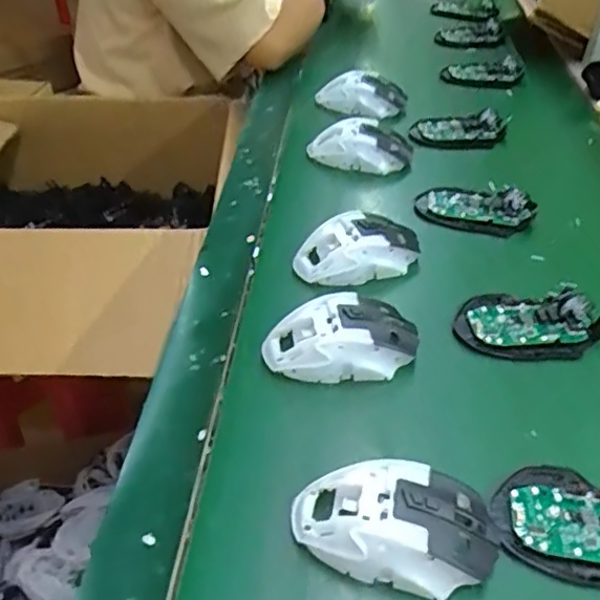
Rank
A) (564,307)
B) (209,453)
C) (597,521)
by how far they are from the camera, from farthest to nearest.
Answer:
(564,307), (209,453), (597,521)

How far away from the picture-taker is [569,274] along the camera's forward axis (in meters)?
0.581

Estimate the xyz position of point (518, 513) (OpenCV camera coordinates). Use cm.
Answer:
(13.2, 12.9, 38.3)

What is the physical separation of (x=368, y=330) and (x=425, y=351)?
0.169 ft

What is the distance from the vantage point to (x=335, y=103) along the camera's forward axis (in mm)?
803

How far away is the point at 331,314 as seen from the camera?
0.476m

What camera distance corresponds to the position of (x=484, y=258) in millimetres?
600

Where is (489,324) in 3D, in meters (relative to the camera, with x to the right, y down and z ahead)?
(0.151, 0.020, 0.506)

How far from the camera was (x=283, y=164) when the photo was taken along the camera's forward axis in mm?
706

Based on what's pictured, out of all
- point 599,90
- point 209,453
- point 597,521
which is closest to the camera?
point 597,521

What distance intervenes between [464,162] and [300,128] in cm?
20.2

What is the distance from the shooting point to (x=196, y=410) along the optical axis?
1.456 feet

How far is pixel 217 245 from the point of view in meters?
0.587

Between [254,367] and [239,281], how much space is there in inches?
4.01

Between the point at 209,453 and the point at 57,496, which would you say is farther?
the point at 57,496

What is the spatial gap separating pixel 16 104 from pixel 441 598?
3.330 feet

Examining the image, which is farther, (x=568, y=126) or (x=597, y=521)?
(x=568, y=126)

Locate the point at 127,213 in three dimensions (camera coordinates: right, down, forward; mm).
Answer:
(-298, -149, 1096)

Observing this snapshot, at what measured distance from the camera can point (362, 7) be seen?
3.526 ft

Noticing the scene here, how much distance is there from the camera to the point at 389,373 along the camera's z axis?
47.1cm

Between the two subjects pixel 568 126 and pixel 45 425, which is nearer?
pixel 568 126

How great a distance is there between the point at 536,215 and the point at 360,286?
0.691 ft

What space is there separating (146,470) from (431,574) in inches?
7.32
